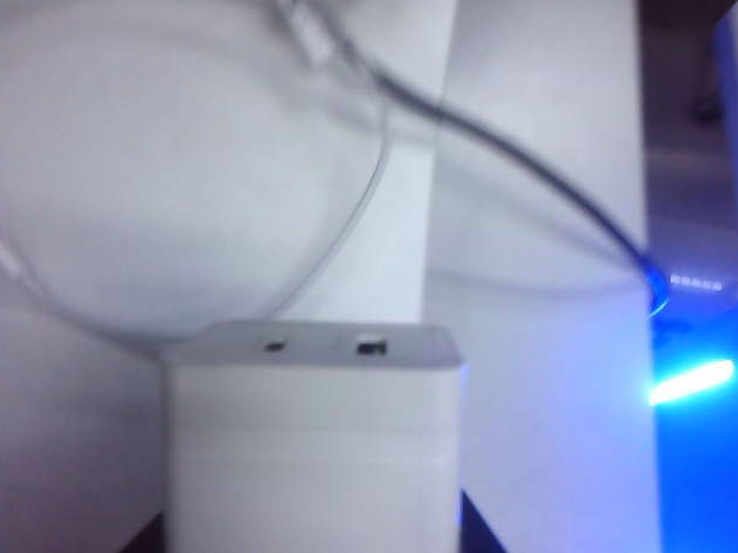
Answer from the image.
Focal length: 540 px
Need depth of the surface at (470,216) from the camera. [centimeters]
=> around 30.5 cm
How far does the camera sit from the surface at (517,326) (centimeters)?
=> around 29.0 cm
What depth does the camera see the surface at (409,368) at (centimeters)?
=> around 7.1 cm
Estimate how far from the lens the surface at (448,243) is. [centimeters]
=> around 29.9 cm
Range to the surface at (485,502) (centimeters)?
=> around 26.1 cm
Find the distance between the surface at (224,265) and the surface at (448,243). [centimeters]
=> around 12.9 cm
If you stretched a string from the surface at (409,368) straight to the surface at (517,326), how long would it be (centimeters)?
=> around 23.2 cm
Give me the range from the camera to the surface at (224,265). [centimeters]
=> around 22.4 cm
